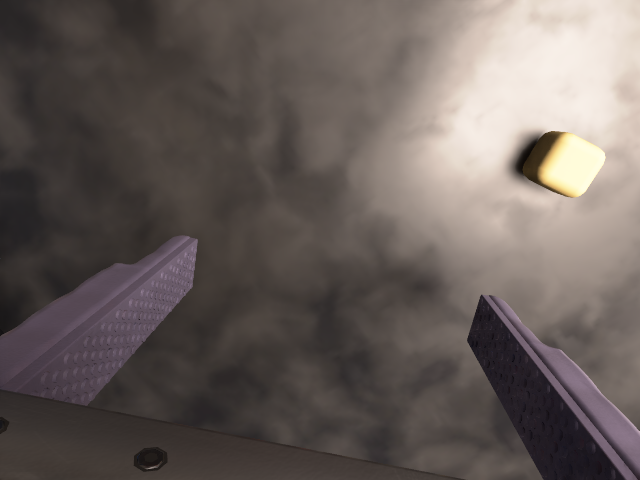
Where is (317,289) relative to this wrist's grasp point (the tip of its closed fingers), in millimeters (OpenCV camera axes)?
(-8, 5, 50)

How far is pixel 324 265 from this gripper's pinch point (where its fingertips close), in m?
0.047

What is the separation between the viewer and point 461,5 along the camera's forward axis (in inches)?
8.47

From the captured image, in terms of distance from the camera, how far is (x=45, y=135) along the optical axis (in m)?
0.241

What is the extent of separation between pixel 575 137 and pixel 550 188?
25 millimetres

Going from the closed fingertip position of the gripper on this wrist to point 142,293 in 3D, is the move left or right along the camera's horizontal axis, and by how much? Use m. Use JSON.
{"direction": "left", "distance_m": 0.064}

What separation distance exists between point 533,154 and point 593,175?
0.028 m

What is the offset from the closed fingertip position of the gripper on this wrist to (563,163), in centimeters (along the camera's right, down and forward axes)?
(10.5, -5.8, 0.0)

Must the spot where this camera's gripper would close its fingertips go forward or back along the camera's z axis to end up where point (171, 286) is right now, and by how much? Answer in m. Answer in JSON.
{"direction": "back", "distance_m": 0.031}

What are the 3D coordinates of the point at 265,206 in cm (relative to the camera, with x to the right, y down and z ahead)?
(-3.0, -1.8, 24.6)

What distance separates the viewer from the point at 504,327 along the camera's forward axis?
173 millimetres

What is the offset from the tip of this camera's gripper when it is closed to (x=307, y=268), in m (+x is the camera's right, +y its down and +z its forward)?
(-0.014, -0.007, 0.047)

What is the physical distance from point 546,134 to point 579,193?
0.033 m

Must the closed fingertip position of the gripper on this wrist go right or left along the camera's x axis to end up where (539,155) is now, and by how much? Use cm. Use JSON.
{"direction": "right", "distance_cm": 9.8}

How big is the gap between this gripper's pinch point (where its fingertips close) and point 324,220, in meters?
0.052

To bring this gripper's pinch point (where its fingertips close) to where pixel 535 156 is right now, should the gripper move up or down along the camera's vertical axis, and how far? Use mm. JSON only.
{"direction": "up", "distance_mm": 64}

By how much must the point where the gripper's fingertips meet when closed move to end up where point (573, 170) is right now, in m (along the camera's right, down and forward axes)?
(0.110, -0.055, 0.001)

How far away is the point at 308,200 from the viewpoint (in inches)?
9.59

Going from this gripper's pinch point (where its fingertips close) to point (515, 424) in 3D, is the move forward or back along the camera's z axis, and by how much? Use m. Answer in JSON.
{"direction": "back", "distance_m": 0.056}

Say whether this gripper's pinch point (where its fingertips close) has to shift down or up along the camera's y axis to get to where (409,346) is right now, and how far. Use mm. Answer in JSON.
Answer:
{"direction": "down", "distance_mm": 39}
